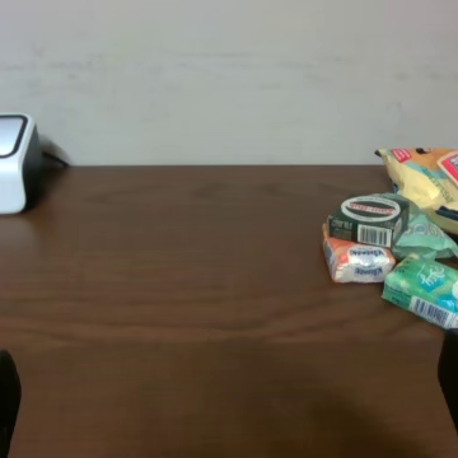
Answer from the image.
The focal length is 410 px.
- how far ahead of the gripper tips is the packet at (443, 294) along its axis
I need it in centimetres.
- About 20.5 cm along the axis.
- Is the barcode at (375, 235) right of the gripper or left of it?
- The barcode at (375, 235)? right.
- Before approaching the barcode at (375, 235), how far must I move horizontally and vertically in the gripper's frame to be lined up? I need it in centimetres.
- Move 14.6 cm to the right and 9.6 cm down.
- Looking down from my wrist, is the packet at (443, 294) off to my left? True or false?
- false
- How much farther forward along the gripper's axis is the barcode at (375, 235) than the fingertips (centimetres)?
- I'd say 27.6 cm.
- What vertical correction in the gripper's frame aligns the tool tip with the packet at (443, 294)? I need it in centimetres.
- The TCP, moving up or down in the gripper frame to center on the packet at (443, 294), needs to go 11.4 cm down.
